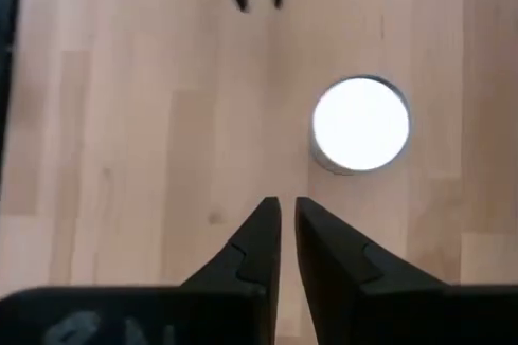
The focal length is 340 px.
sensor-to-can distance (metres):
0.231
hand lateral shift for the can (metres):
right by 0.060
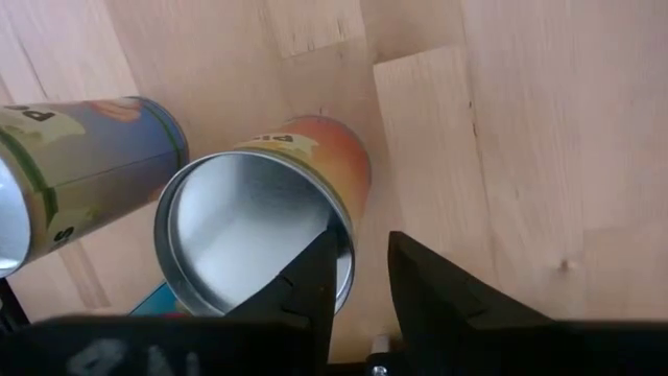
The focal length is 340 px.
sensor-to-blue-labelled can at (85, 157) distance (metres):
0.144
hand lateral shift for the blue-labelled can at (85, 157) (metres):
left by 0.118
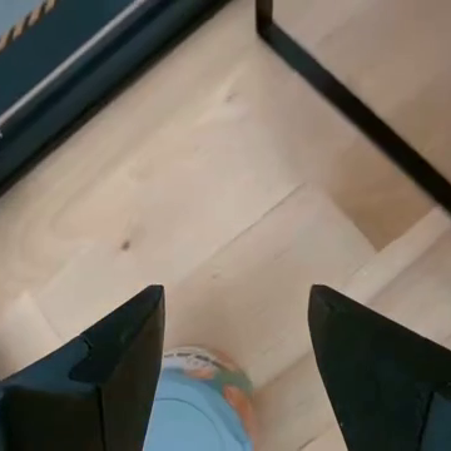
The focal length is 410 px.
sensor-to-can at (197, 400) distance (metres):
0.130
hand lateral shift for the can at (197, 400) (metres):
left by 0.010
